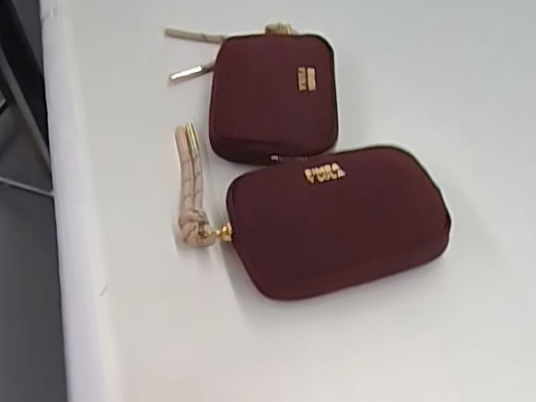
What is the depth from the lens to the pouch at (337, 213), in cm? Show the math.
Opposite edges: (233, 247), (439, 190)
True size parallel to the image plane ≈ 11.8 cm
Apparent size = sqrt((439 - 233)^2 + (247 - 190)^2) = 214 px
Focal length ≈ 560 px
Depth = focal length * true size / apparent size = 560 * 11.8 / 214 = 30.9 cm
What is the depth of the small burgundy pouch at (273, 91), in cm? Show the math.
Opposite edges: (266, 33), (266, 164)
True size parallel to the image plane ≈ 8.5 cm
Apparent size = 164 - 33 = 131 px
Depth = focal length * true size / apparent size = 560 * 8.5 / 131 = 36.3 cm
